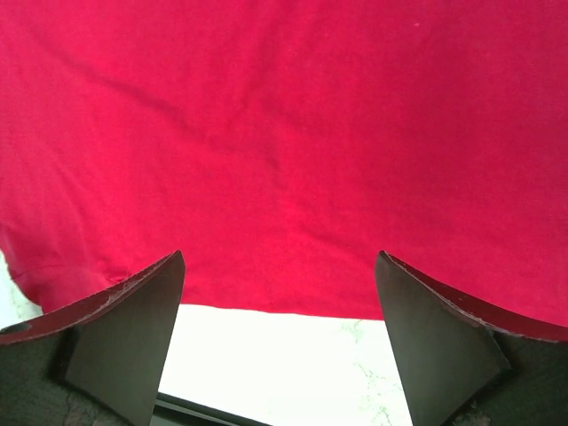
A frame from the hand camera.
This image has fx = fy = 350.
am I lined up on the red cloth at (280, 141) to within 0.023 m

no

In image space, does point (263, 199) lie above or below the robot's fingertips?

above

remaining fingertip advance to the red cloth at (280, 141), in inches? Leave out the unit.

5.2

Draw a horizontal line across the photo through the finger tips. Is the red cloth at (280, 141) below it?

no

